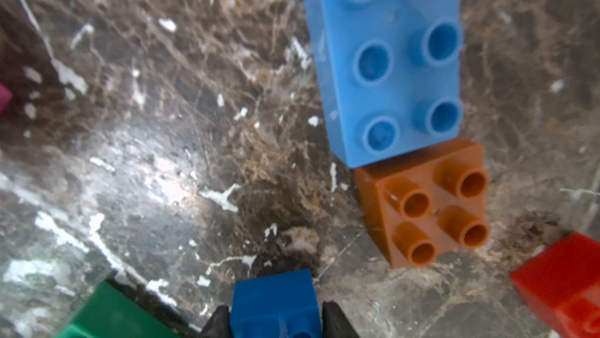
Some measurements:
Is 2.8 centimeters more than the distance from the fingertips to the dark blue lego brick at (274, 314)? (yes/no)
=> yes
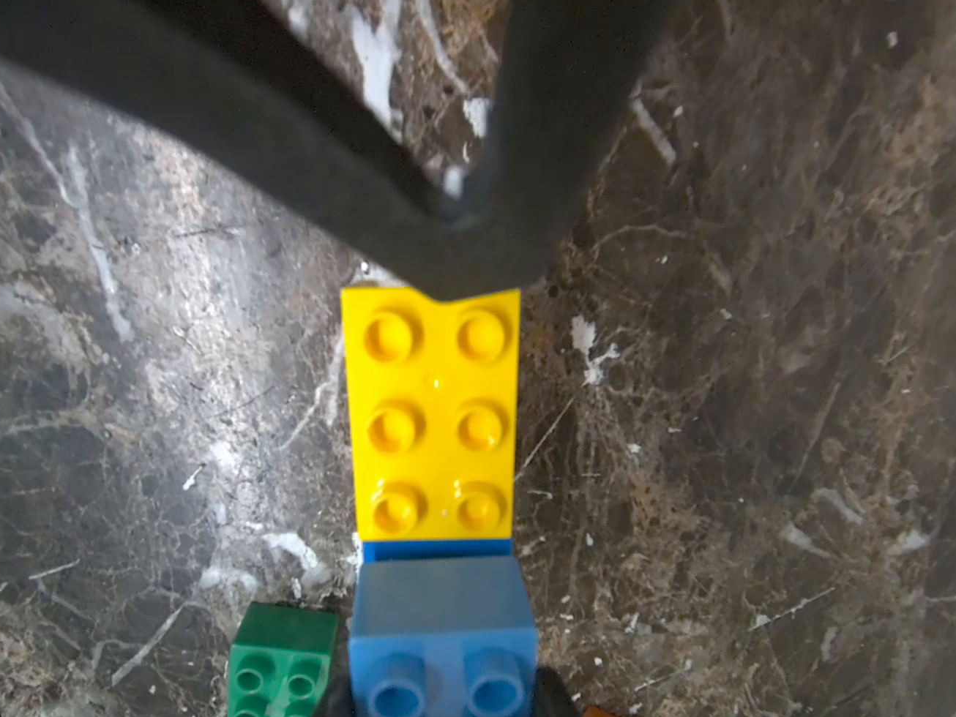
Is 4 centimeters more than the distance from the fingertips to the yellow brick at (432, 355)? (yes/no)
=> no
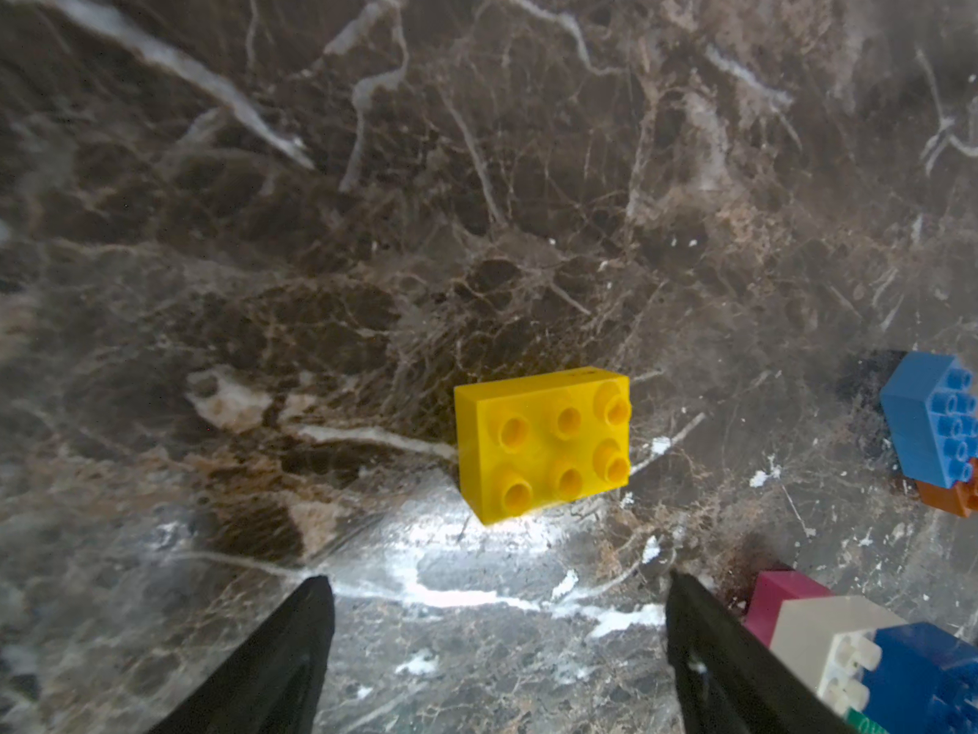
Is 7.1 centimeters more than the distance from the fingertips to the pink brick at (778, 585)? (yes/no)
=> no
